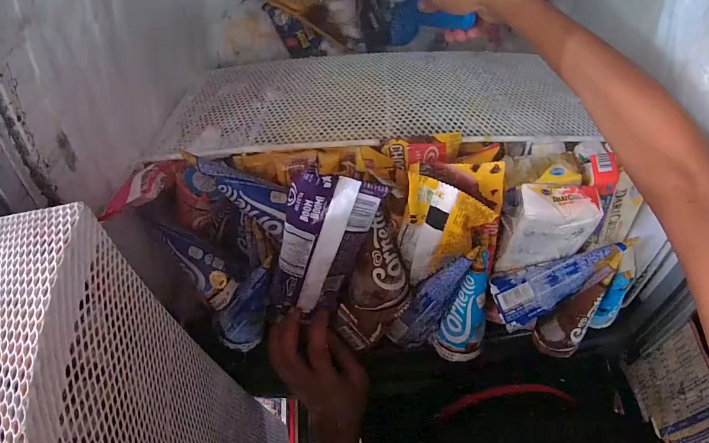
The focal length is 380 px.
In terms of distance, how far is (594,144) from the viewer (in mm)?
303

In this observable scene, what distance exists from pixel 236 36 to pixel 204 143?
30.2cm

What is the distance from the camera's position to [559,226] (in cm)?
27.3

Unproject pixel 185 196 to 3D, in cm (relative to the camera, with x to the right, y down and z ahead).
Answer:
(-15.6, -2.0, 32.6)

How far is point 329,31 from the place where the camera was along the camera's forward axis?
522mm

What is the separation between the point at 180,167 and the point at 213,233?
104 millimetres

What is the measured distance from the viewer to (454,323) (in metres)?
0.35

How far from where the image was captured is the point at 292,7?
1.525ft

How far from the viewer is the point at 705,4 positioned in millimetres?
173

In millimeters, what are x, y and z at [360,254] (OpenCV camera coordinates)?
(4, 26, 298)

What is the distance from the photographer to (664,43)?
24.2 cm

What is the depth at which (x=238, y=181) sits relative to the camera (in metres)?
0.30

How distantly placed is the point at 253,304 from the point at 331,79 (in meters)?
0.26

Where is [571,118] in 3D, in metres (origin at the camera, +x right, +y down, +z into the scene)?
(0.225, -0.105, 0.339)

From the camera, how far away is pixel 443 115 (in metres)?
0.35

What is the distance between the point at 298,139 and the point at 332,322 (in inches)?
6.71
